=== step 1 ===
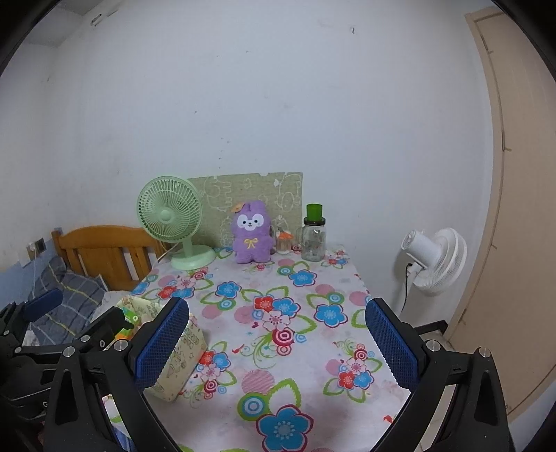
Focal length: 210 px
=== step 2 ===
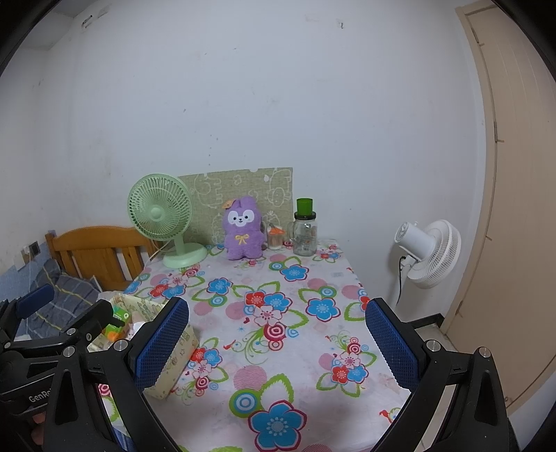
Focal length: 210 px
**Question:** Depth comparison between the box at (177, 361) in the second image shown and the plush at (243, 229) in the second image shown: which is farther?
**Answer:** Farther: the plush

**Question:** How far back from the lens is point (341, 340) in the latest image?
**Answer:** Around 38.5 cm.

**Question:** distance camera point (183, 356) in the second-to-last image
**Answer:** Around 30.6 cm.

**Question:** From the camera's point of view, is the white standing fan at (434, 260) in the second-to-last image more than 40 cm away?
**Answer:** yep

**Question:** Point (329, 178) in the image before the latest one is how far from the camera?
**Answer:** 76.5 cm.

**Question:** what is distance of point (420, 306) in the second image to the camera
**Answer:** That's 106.0 cm.

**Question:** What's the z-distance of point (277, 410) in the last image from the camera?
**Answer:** Approximately 25.7 cm.

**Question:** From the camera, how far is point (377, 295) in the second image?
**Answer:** Point (377, 295) in the second image sits about 99.0 cm away.

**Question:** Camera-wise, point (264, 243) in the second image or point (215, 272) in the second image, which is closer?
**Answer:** I'd say point (215, 272) in the second image.

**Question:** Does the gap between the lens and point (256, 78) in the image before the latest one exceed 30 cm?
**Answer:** yep

